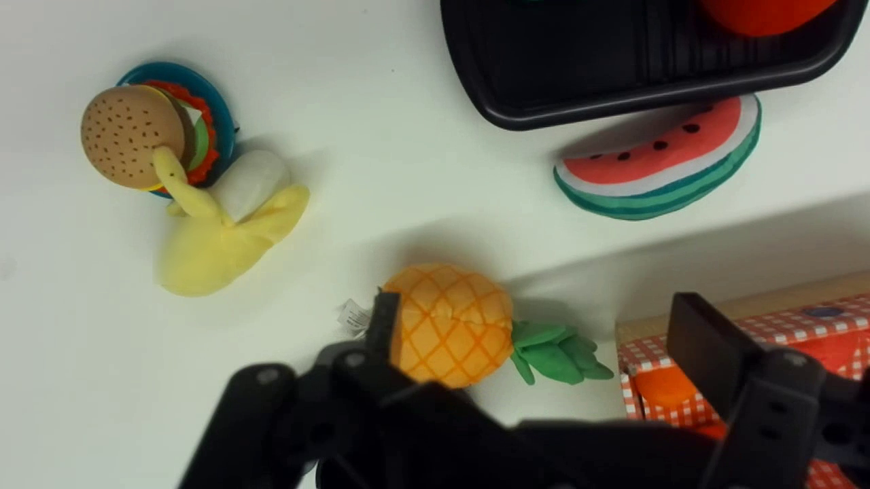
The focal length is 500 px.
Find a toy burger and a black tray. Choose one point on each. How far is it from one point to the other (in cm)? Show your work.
Toy burger: pixel (164, 109), depth ~ 31.9 cm
Black tray: pixel (563, 62), depth ~ 34.2 cm
Offset in the image plane ~ 26.3 cm
Depth offset = 34.2 - 31.9 = 2.3 cm
Total distance = sqrt(offset in the image plane**2 + depth offset**2) = sqrt(26.3**2 + 2.3**2) = 26.4 cm
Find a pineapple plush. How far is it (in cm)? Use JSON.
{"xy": [457, 335], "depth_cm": 32.0}
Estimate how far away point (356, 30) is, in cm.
35.1
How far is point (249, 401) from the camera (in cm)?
10.0
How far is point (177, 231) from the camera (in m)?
0.343
